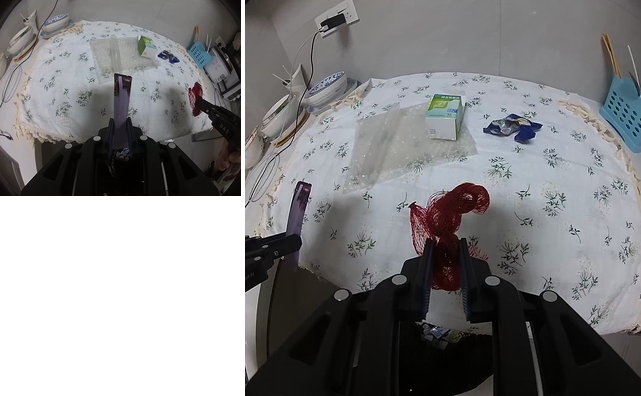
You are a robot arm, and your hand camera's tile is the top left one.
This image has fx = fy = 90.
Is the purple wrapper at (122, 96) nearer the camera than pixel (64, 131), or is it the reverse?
The purple wrapper at (122, 96)
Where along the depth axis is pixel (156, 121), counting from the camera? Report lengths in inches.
Approximately 9.0 in
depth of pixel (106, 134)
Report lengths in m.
Approximately 0.084 m
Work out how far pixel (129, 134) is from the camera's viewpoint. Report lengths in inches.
Approximately 3.4 in
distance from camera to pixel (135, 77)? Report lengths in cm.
Approximately 26.5 cm
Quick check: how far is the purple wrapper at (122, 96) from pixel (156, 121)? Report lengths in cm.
Approximately 15.7 cm
